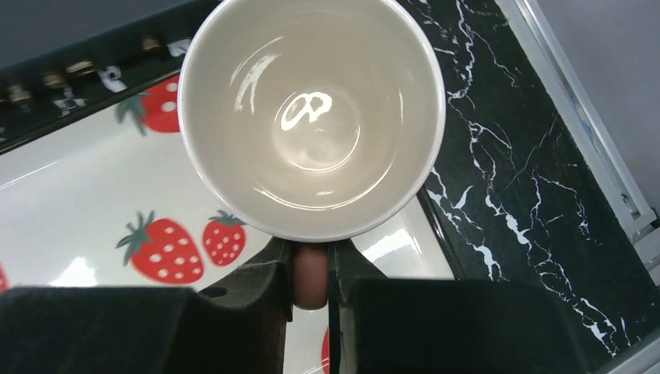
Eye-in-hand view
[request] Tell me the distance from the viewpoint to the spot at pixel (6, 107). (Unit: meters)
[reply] Approx. 0.240 m.
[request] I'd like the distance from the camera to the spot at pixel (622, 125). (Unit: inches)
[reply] Approx. 11.6 in.
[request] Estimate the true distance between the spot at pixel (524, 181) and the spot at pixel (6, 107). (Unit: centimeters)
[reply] Approx. 39.8 cm.
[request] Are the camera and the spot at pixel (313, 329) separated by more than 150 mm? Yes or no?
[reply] Yes.
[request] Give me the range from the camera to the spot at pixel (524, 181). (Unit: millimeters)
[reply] Approx. 276 mm.
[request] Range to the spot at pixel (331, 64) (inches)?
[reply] Approx. 4.9 in.
